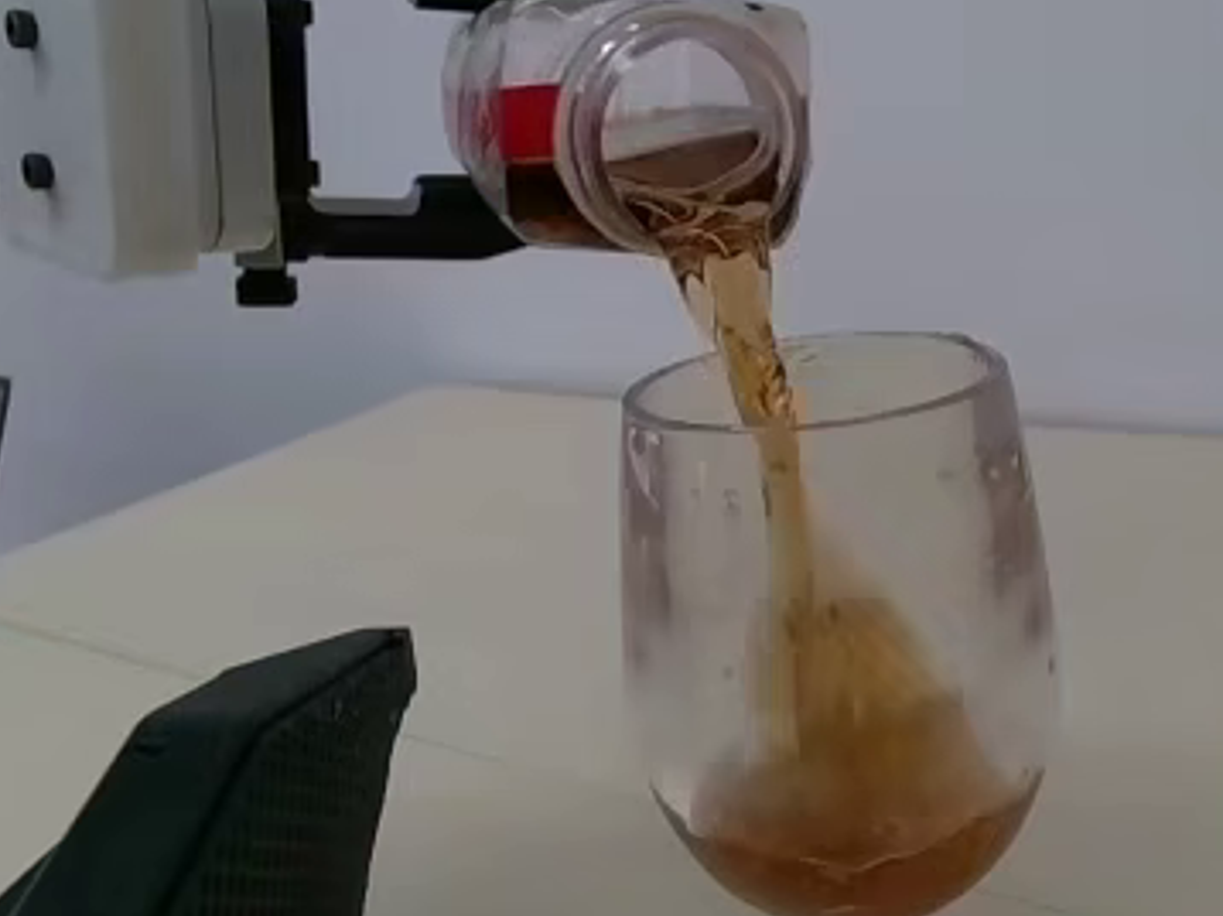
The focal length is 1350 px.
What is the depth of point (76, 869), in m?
0.065
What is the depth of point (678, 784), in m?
0.221
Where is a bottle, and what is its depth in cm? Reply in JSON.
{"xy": [582, 90], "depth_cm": 20.2}
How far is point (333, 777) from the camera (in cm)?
8.4
